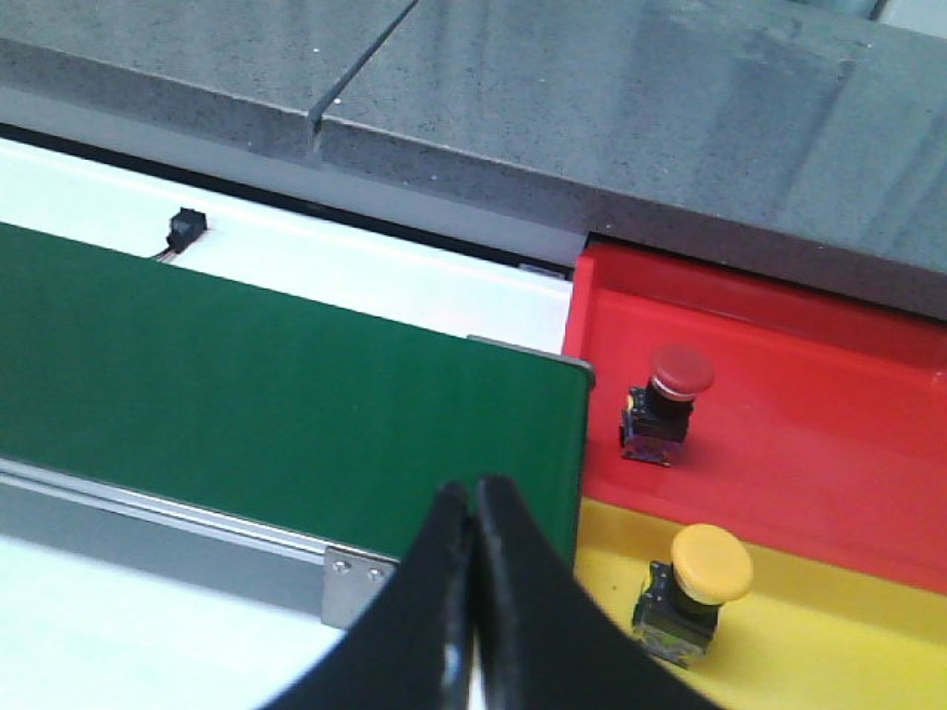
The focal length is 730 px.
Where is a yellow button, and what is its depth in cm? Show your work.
Location: (712, 561)
Opposite edges: (712, 525), (712, 604)
Span in pixels = 604 - 525 = 79 px
Physical span ~ 3.6 cm
Distance = focal length * physical span / span in pixels = 730 * 3.6 / 79 = 33.3 cm
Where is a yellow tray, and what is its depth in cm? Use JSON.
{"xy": [823, 636], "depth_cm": 39.9}
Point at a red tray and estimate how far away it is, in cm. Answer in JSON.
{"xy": [814, 454], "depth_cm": 49.9}
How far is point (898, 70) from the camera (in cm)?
86.5
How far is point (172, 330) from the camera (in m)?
0.40
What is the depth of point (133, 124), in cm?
58.7
